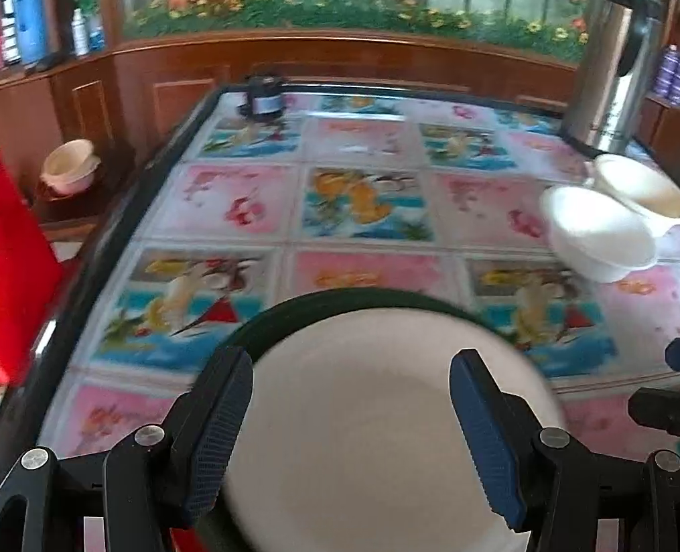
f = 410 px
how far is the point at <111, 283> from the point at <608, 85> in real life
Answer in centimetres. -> approx. 69.2 cm
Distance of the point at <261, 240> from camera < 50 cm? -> yes
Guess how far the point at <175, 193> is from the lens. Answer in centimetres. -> approx. 42.2 cm
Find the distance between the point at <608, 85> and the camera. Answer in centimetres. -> approx. 48.0 cm
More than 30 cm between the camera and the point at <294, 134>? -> yes
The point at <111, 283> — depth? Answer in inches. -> approx. 12.6 in
